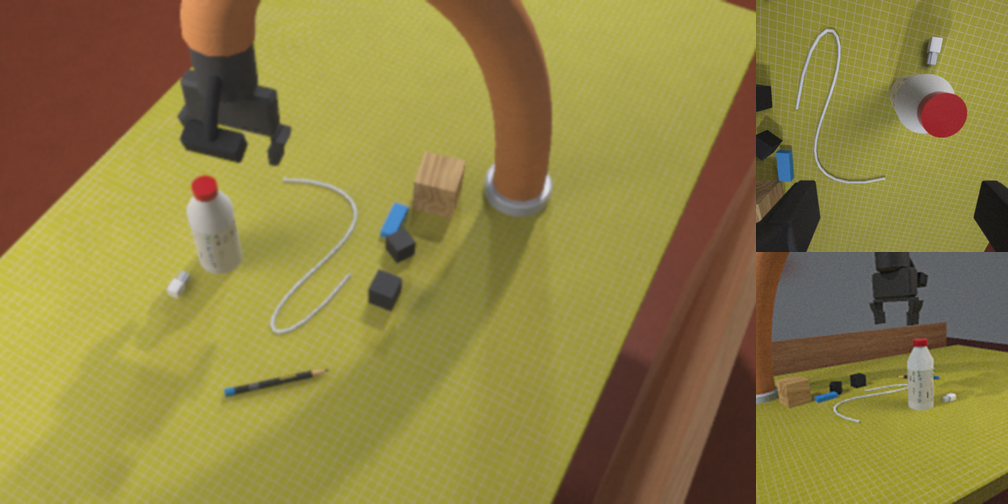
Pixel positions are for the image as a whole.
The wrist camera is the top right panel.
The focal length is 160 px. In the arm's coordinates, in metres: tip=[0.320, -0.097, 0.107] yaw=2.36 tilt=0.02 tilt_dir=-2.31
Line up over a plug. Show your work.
Plug: at (933, 50)
Where the gripper would land: (885, 118)
Gap right in the image ≈ 0.062 m
Gap up in the image ≈ 0.097 m
Image right, in the arm's axes = (cos(yaw), sin(yaw)) = (cos(2.36), sin(2.36)) = (-0.710, 0.704)
Image up, in the arm's axes = (-sin(yaw), cos(yaw)) = (-0.704, -0.710)
Move = gap right · image right + gap up · image up = 0.062 · (-0.710, 0.704) + 0.097 · (-0.704, -0.710) = (-0.112, -0.025) m
New position = tip + move = (0.320, -0.097) + (-0.112, -0.025) = (0.208, -0.122) m
Distance to move = √((-0.112)² + (-0.025)²) = 0.115 m
Lined up to begin with (within 0.02 m)? 0.115 ≥ 0.02, so no
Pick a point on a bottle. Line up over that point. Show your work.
Bottle: at (932, 109)
Where the gripper would land: (885, 118)
Gap right in the image ≈ 0.024 m
Gap up in the image ≈ 0.041 m
Image right, in the arm's axes = (cos(yaw), sin(yaw)) = (cos(2.36), sin(2.36)) = (-0.710, 0.704)
Image up, in the arm's axes = (-sin(yaw), cos(yaw)) = (-0.704, -0.710)
Move = gap right · image right + gap up · image up = 0.024 · (-0.710, 0.704) + 0.041 · (-0.704, -0.710) = (-0.046, -0.012) m
New position = tip + move = (0.320, -0.097) + (-0.046, -0.012) = (0.274, -0.109) m
Distance to move = √((-0.046)² + (-0.012)²) = 0.048 m
Lined up to begin with (within 0.02 m)? 0.048 ≥ 0.02, so no
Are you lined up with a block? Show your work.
Block: at (766, 144)
Where the gripper would land: (885, 118)
Gap right in the image ≈ -0.173 m
Gap up in the image ≈ -0.033 m
Image right, in the arm's axes = (cos(yaw), sin(yaw)) = (cos(2.36), sin(2.36)) = (-0.710, 0.704)
Image up, in the arm's axes = (-sin(yaw), cos(yaw)) = (-0.704, -0.710)
Move = gap right · image right + gap up · image up = -0.173 · (-0.710, 0.704) + (-0.033) · (-0.704, -0.710) = (0.146, -0.098) m
New position = tip + move = (0.320, -0.097) + (0.146, -0.098) = (0.466, -0.195) m
Distance to move = √(0.146² + (-0.098)²) = 0.176 m
Lined up (within 0.02 m)? 0.176 ≥ 0.02, so no
